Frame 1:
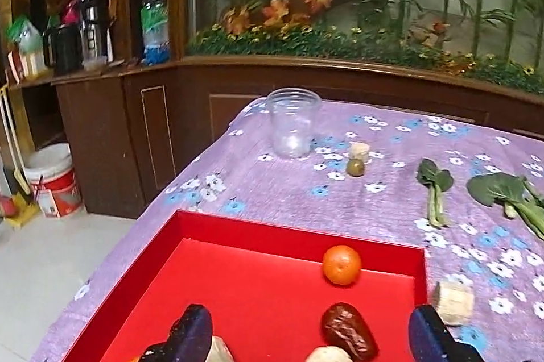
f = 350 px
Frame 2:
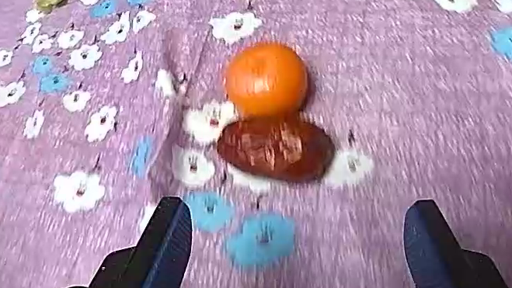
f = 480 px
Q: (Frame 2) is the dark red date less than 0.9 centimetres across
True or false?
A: False
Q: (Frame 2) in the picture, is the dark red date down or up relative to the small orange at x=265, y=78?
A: Down
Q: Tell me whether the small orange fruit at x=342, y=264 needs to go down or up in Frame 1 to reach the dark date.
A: Down
